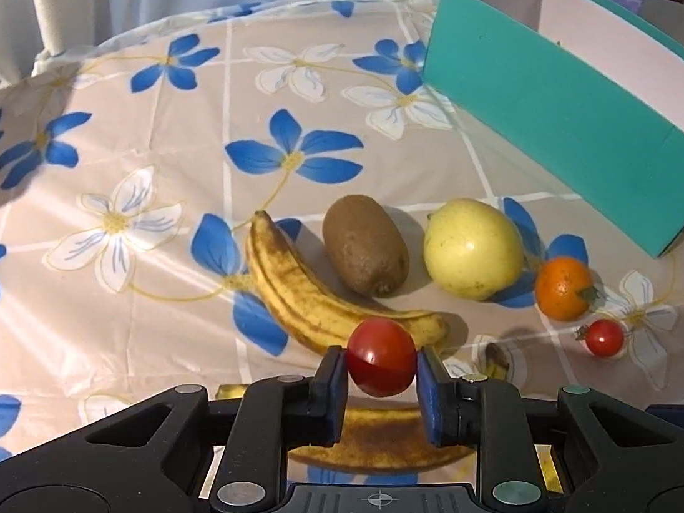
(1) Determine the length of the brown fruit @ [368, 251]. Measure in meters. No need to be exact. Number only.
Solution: 0.07
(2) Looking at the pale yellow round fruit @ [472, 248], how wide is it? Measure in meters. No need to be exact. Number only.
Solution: 0.06
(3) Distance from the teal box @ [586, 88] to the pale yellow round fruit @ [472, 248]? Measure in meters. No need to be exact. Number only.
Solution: 0.17
